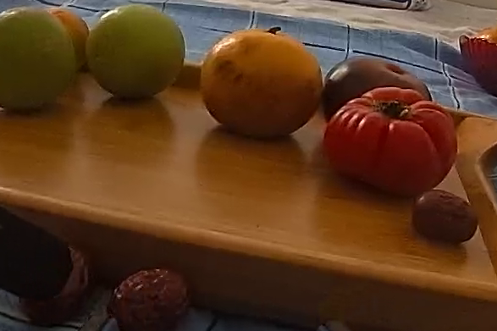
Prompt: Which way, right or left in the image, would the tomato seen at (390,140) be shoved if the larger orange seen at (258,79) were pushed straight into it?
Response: right

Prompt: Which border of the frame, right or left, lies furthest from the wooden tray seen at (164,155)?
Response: right

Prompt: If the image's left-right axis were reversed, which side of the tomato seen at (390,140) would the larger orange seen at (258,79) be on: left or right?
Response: right

